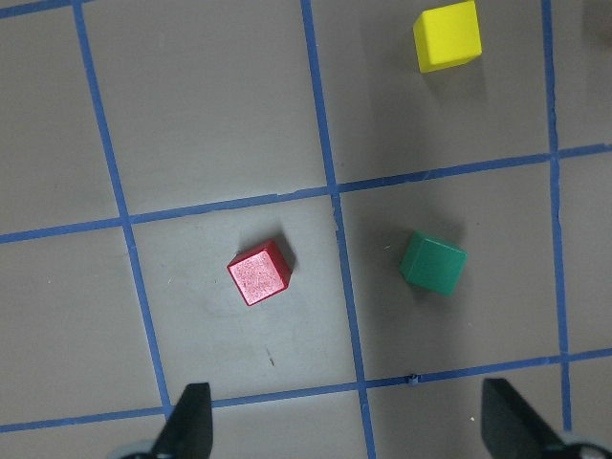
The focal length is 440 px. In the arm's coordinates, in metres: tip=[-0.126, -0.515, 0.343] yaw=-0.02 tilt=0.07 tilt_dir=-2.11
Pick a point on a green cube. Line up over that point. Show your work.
Green cube: pixel (432, 263)
Where the gripper would land: (330, 230)
Offset right in the image ~ 0.106 m
Offset up in the image ~ -0.028 m
Image right, in the arm's axes = (cos(yaw), sin(yaw)) = (cos(-0.02), sin(-0.02)) = (1.000, -0.020)
Image up, in the arm's axes = (-sin(yaw), cos(yaw)) = (0.020, 1.000)
Move = offset right * image right + offset up * image up = 0.106 * (1.000, -0.020) + (-0.028) * (0.020, 1.000) = (0.105, -0.030) m
Goal = tip + move = (-0.126, -0.515) + (0.105, -0.030) = (-0.021, -0.545) m
Length of the move = sqrt(0.105**2 + (-0.030)**2) = 0.109 m
Lined up before the move (within 0.02 m)? 0.109 >= 0.02, so no
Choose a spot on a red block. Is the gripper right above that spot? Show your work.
Red block: pixel (260, 272)
Where the gripper would land: (330, 230)
Offset right in the image ~ -0.074 m
Offset up in the image ~ -0.035 m
Image right, in the arm's axes = (cos(yaw), sin(yaw)) = (cos(-0.02), sin(-0.02)) = (1.000, -0.020)
Image up, in the arm's axes = (-sin(yaw), cos(yaw)) = (0.020, 1.000)
Move = offset right * image right + offset up * image up = -0.074 * (1.000, -0.020) + (-0.035) * (0.020, 1.000) = (-0.075, -0.034) m
Goal = tip + move = (-0.126, -0.515) + (-0.075, -0.034) = (-0.201, -0.549) m
Length of the move = sqrt((-0.075)**2 + (-0.034)**2) = 0.082 m
Lined up (within 0.02 m)? 0.082 >= 0.02, so no
